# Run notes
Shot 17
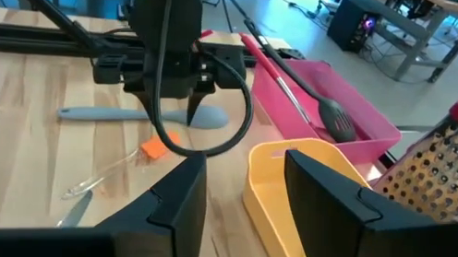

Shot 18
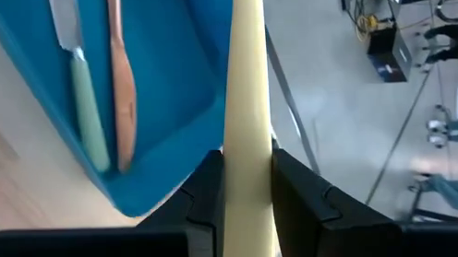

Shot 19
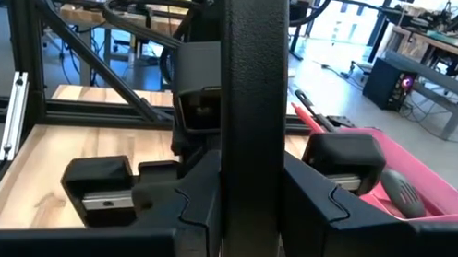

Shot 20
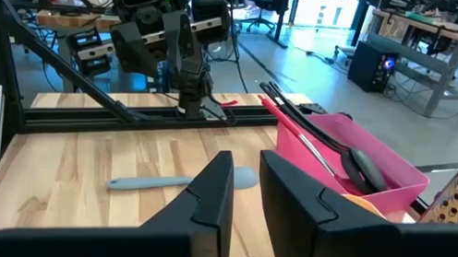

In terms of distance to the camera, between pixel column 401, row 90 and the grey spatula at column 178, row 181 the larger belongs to pixel column 401, row 90.
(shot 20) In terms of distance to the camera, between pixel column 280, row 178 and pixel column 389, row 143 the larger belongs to pixel column 389, row 143.
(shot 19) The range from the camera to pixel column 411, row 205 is 50.5 centimeters.
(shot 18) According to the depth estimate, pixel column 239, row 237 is 9.4 centimeters from the camera.
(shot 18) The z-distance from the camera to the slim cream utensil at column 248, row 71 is 10.7 centimeters.
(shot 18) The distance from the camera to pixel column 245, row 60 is 10.9 centimeters.
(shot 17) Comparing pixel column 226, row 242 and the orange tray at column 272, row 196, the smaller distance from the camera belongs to pixel column 226, row 242.
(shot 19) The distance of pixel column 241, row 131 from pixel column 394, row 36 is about 411.6 centimeters.
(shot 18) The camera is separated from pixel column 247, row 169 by 9.6 centimeters.
